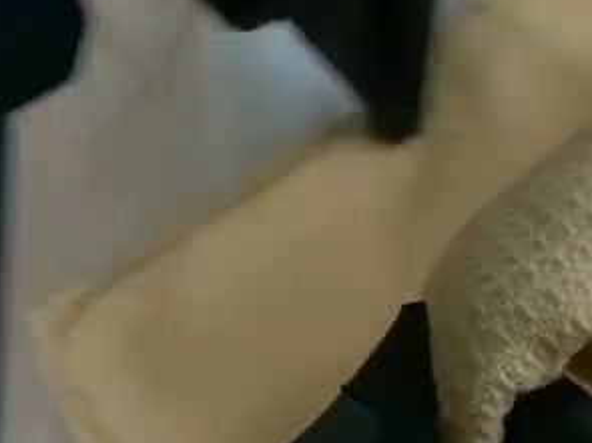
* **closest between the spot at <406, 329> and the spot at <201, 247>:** spot at <406, 329>
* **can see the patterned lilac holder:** No
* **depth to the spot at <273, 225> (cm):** 18
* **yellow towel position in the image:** <466, 363>
